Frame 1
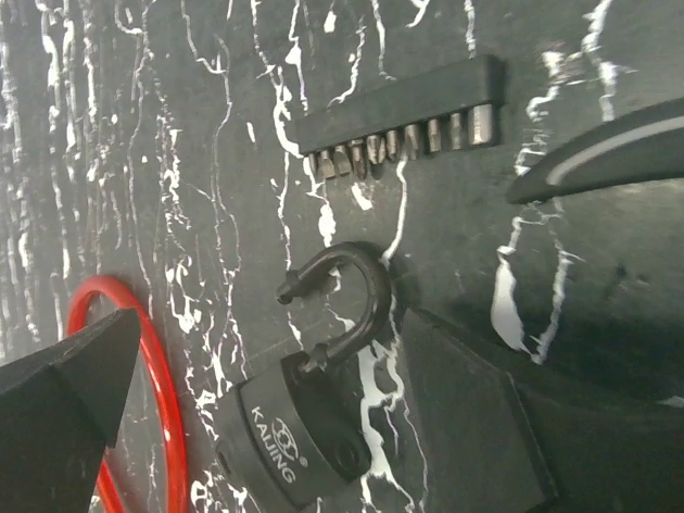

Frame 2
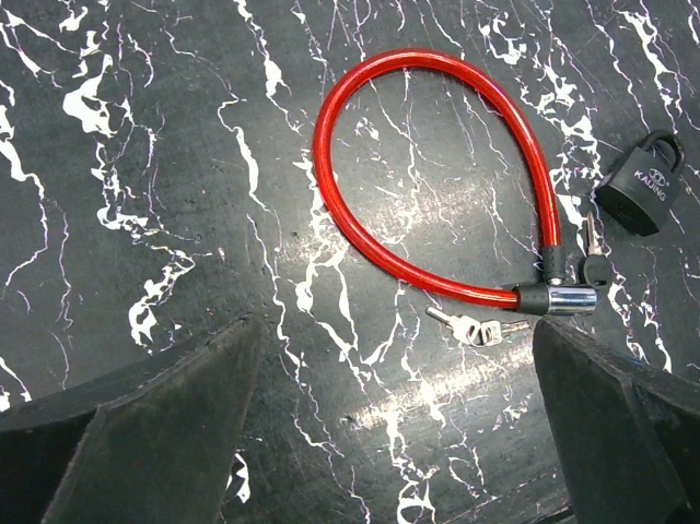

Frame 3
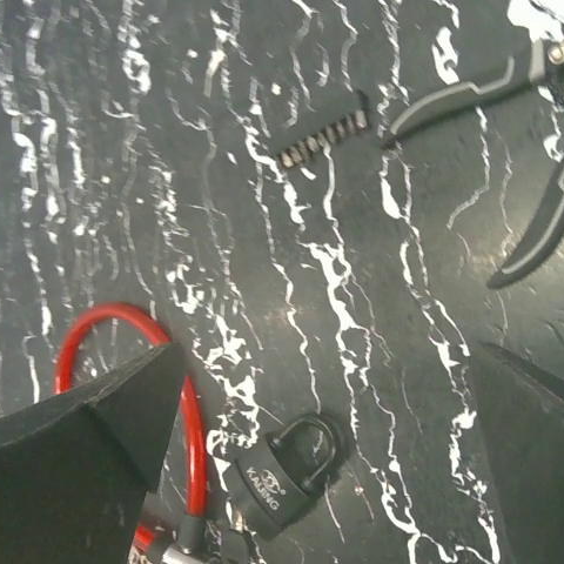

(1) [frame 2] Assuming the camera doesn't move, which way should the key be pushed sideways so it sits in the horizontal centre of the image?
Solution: left
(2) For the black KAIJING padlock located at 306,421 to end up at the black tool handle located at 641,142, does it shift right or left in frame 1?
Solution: right
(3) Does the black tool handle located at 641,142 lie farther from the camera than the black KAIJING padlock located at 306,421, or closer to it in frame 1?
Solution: closer
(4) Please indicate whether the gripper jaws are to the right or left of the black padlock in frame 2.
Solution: left
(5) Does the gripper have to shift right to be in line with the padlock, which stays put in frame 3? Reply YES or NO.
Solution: NO
